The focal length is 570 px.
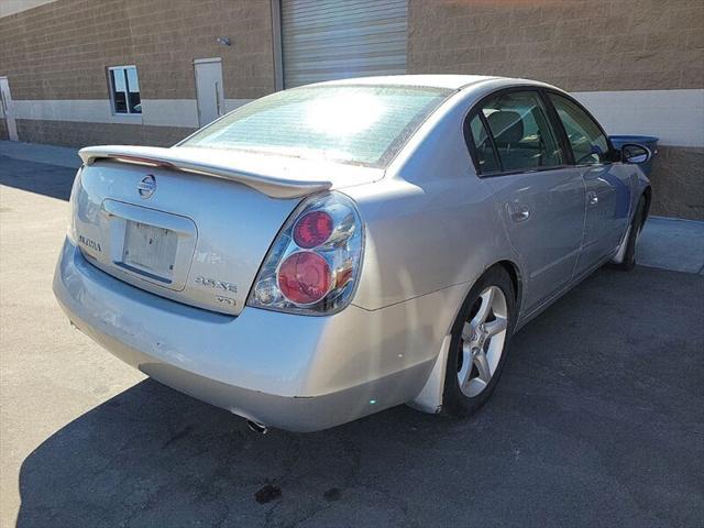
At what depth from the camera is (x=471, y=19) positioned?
8297 mm

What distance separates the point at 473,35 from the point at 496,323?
6.63 m

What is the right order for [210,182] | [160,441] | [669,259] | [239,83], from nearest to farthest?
[210,182], [160,441], [669,259], [239,83]

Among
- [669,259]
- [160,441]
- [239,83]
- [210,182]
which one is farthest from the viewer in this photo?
[239,83]

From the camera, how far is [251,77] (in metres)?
12.0

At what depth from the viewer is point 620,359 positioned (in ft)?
11.3

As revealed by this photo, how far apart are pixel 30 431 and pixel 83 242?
944 mm

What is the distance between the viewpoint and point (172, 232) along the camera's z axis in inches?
86.1

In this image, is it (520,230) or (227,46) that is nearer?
(520,230)

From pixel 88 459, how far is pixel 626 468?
234 cm

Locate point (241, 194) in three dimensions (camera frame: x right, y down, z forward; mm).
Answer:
(-403, -255, 2070)

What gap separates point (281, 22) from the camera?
1146cm

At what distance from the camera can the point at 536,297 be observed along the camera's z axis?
3.24 metres

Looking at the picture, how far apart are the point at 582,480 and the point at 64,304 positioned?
2.41 metres

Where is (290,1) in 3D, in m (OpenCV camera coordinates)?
(-1.20, -5.16, 11.17)

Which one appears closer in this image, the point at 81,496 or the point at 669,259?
the point at 81,496

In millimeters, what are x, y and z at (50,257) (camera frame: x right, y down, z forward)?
(-3104, -62, 5840)

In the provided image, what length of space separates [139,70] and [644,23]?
12.4 m

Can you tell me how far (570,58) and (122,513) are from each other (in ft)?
24.3

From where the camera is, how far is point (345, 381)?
6.46 feet

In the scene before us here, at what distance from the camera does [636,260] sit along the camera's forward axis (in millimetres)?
5590

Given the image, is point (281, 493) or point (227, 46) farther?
point (227, 46)

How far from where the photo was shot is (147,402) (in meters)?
2.97
